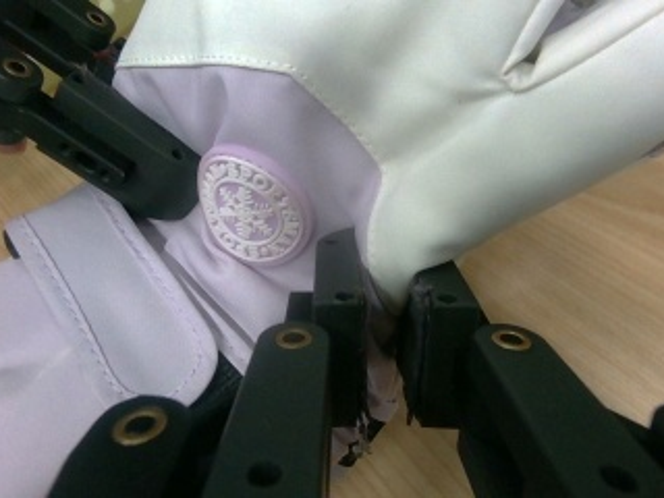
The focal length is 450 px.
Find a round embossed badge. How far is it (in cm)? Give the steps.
Location: (256, 216)
Edge pixels: (254, 154), (254, 262)
Size in pixels = 262 − 154 = 108 px
Actual size ≈ 2.3 cm
Depth = focal length × actual size ÷ size in pixels = 450 × 2.3 ÷ 108 = 9.6 cm
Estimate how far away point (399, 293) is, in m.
0.095
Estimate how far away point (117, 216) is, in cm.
10.5
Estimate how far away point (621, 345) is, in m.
0.169
